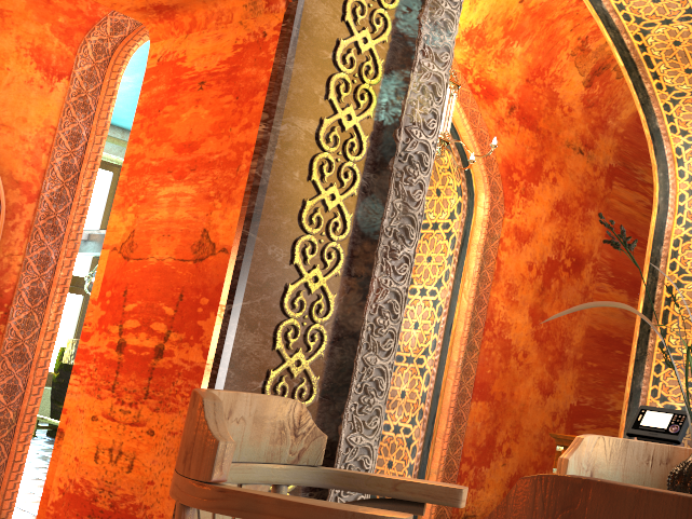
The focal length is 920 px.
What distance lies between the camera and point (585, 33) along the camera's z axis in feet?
30.2

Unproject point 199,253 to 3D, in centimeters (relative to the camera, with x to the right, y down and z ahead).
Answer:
(-55, -2, 392)

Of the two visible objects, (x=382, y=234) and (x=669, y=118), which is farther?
(x=669, y=118)

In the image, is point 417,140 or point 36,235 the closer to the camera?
point 417,140

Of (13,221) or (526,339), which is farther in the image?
(526,339)

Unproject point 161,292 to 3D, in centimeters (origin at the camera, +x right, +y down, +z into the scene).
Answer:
(-72, 14, 407)

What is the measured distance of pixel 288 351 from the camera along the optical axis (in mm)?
3836

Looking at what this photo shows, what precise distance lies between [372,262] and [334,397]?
0.59 meters

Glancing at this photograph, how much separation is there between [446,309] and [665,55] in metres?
3.43

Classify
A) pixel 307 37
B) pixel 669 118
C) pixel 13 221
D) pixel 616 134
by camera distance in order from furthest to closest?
1. pixel 616 134
2. pixel 669 118
3. pixel 13 221
4. pixel 307 37

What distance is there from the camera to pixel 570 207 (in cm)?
989

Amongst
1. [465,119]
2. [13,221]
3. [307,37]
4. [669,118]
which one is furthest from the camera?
[465,119]

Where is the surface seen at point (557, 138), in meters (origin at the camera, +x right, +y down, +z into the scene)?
(2.22, -1.31, 9.71)

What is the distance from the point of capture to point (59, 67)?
6.62 meters

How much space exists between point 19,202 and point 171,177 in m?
2.59

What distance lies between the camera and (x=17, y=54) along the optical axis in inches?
255

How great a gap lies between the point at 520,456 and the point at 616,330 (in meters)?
2.07

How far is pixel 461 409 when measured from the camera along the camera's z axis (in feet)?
29.2

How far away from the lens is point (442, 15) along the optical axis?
13.6 ft

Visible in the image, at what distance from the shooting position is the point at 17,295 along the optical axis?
649 centimetres

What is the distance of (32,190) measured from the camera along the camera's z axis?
6.55m

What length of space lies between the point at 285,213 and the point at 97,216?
11.9 m

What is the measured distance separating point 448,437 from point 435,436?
0.13 m
